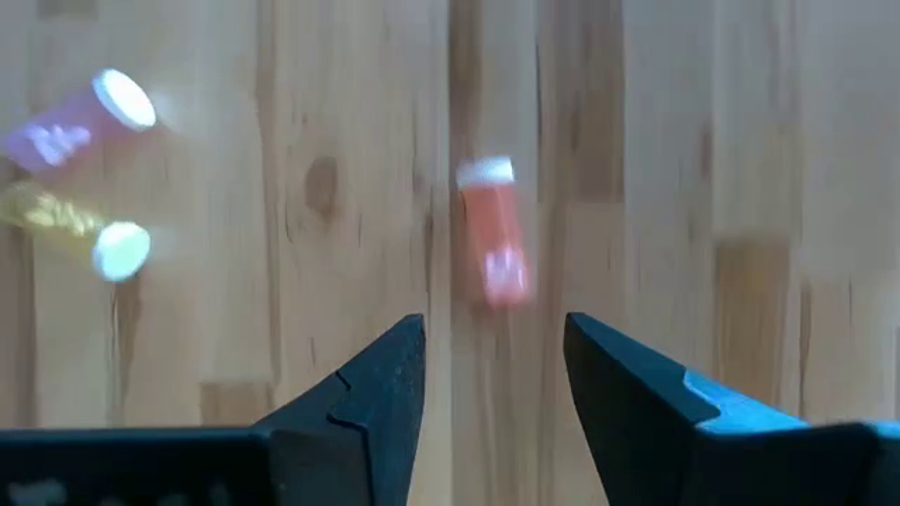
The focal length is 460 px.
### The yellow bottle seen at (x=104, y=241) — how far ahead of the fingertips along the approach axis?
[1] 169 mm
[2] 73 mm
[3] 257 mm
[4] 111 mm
[4] 111 mm

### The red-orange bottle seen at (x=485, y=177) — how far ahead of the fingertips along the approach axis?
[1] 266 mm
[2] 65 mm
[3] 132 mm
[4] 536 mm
[3] 132 mm

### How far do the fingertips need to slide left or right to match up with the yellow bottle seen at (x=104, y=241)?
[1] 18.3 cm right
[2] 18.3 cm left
[2] 18.3 cm left

